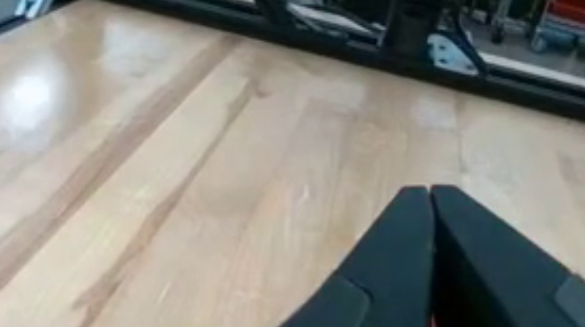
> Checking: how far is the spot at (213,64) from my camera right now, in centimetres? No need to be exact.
64 cm
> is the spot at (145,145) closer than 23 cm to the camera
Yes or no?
No
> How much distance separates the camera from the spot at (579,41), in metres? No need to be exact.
4.00 m
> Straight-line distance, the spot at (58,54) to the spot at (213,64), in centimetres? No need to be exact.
13 cm
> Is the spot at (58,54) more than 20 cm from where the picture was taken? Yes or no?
Yes
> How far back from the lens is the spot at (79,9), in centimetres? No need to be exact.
72 cm
